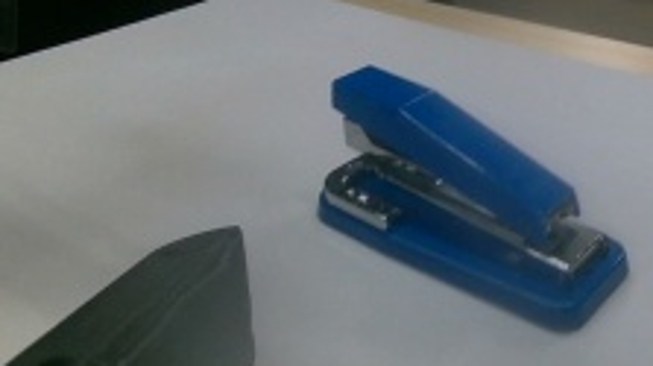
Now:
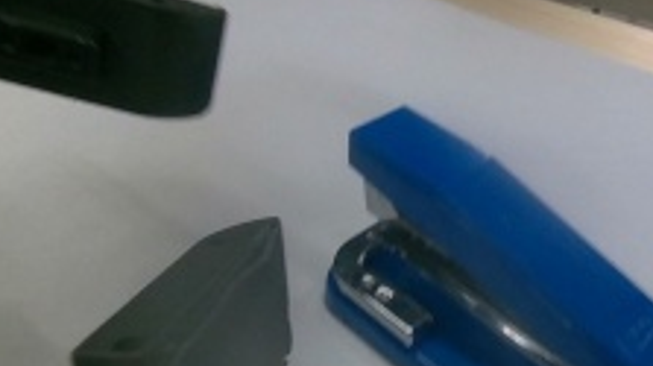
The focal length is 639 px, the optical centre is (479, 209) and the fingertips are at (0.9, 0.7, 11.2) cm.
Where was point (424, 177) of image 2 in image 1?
[386, 104]
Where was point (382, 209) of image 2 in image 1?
[357, 138]
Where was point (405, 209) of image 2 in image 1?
[373, 131]
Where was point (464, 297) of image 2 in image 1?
[426, 194]
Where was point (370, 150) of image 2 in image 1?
[348, 92]
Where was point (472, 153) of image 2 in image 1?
[420, 88]
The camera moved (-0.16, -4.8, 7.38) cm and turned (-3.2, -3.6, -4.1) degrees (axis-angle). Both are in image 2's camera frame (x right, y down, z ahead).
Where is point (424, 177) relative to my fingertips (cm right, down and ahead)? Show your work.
Match in image 1: (386, 104)
Lens distortion: small
Without the rotation = (386, 104) rotated by (3.2, 3.6, 4.1) degrees = (435, 63)
Disparity in y = 63 - 177 = -114 px
Pixels from centre = 63 - 209 = -146 px
Depth = (focal length * move down - pixels from centre * move ahead) / disparity = (639 * (-4.8) - (-146) * 7.38) / (-114) = (-3067.2 - (-1077.48)) / (-114) = -1989.72 / (-114) = 17.5 cm
Right of the camera = (x - centre x) * depth / focal length = (424 - 479) * 17.5 / 639 = -1.5 cm
Down from the camera = (y - centre y) * depth / focal length = (177 - 209) * 17.5 / 639 = -0.9 cm
From the fingertips = (right, down, depth) - fingertips = (-1.5, -0.9, 17.5) - (0.9, 0.7, 11.2) = (-2.4, -1.6, 6.3) cm
Would the fingertips close on that exact spot? no
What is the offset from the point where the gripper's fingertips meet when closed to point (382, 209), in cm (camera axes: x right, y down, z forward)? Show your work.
Match in image 1: (357, 138)
Lens distortion: small
Without the rotation = (357, 138) rotated by (3.2, 3.6, 4.1) degrees = (404, 95)
Disparity in y = 95 - 209 = -114 px
Pixels from centre = 95 - 209 = -114 px
Depth = (focal length * move down - pixels from centre * move ahead) / disparity = (639 * (-4.8) - (-114) * 7.38) / (-114) = (-3067.2 - (-841.32)) / (-114) = -2225.88 / (-114) = 19.5 cm
Right of the camera = (x - centre x) * depth / focal length = (382 - 479) * 19.5 / 639 = -3.0 cm
Down from the camera = (y - centre y) * depth / focal length = (209 - 209) * 19.5 / 639 = 0.0 cm
From the fingertips = (right, down, depth) - fingertips = (-3.0, 0.0, 19.5) - (0.9, 0.7, 11.2) = (-3.9, -0.7, 8.3) cm
Would the fingertips close on that exact spot? no
